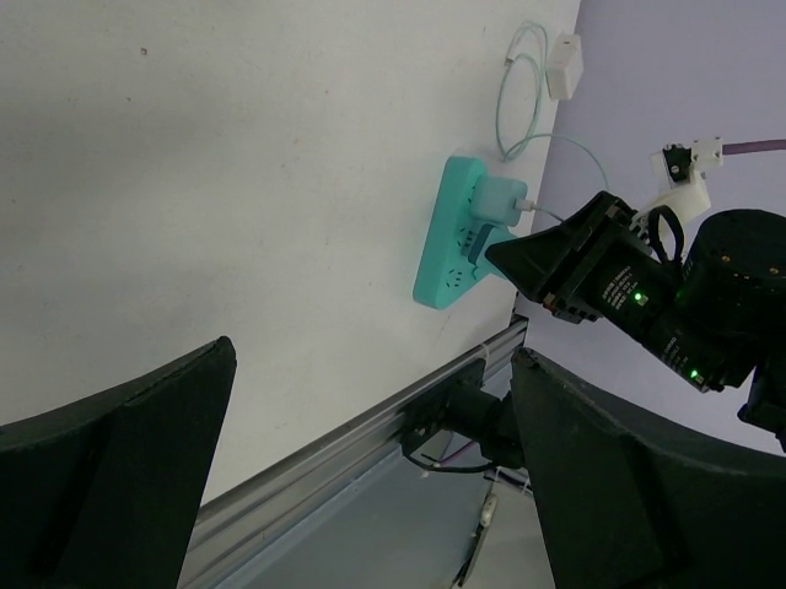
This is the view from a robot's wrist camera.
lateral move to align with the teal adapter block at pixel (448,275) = Right 0.059 m
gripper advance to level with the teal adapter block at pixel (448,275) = 0.237 m
